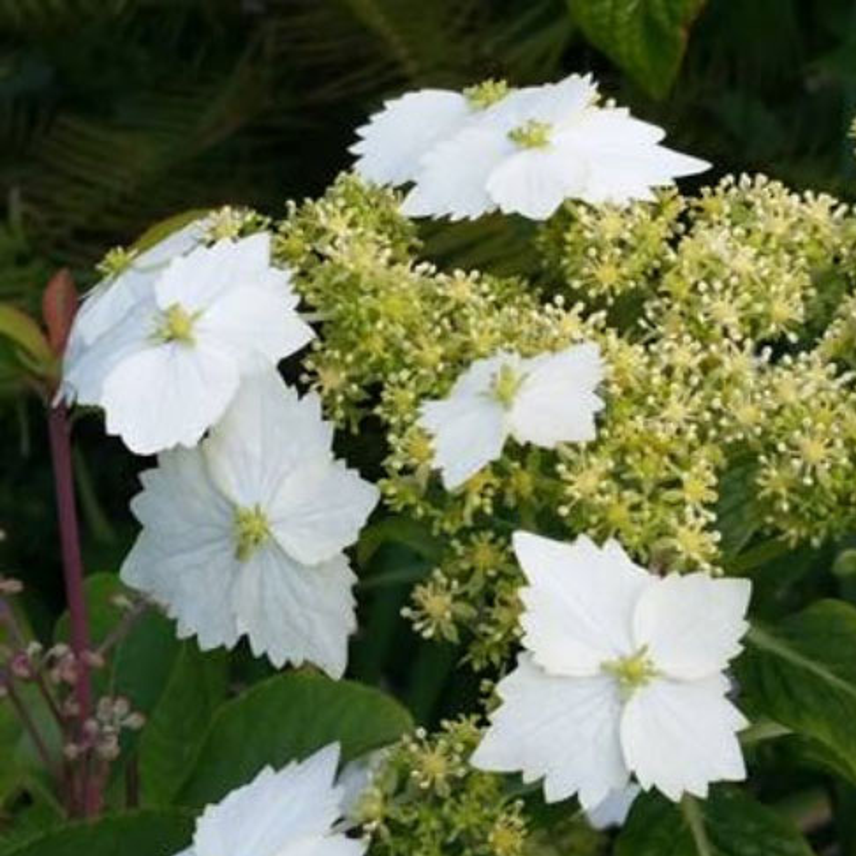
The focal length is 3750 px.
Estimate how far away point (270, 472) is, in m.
0.52
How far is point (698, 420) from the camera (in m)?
0.51
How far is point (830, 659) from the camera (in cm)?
52.3
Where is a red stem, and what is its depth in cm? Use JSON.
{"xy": [73, 580], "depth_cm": 55.3}
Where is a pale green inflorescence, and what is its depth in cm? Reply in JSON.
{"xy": [707, 388], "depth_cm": 51.1}
